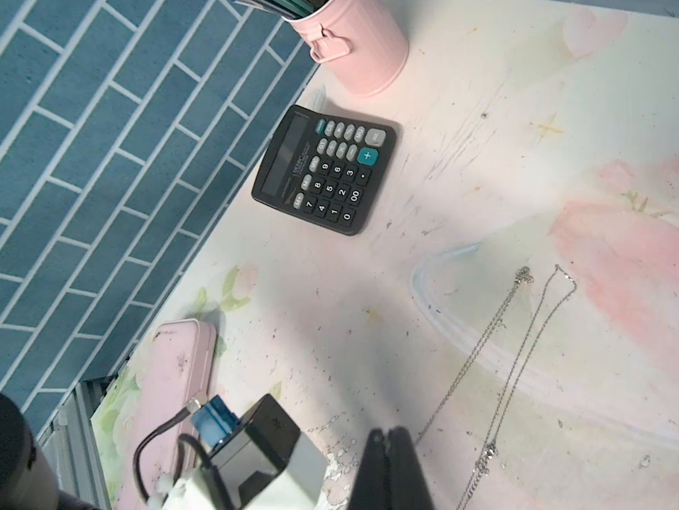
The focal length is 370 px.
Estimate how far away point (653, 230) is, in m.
0.265
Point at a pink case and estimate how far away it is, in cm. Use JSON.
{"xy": [354, 35], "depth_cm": 37.6}
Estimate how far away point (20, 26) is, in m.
0.363
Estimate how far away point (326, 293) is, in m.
0.388
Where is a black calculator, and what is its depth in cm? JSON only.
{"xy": [325, 163], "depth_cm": 41.7}
